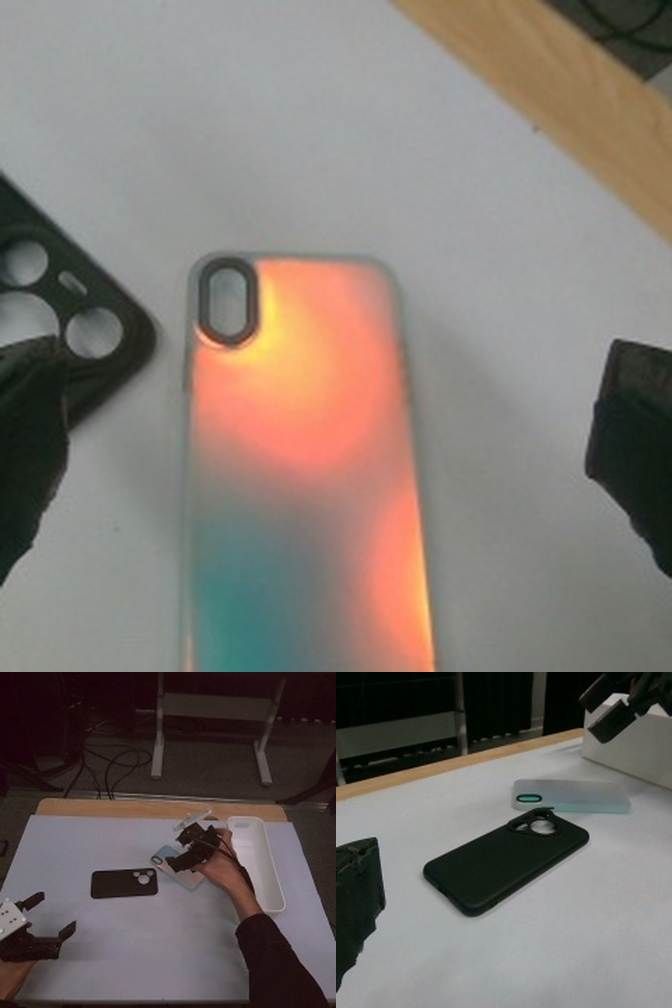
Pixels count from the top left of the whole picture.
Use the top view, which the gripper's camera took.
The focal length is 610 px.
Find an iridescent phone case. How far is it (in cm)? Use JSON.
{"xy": [309, 463], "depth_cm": 19.7}
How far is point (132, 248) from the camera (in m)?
0.219
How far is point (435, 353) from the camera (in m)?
0.218
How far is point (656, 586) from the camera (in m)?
0.196
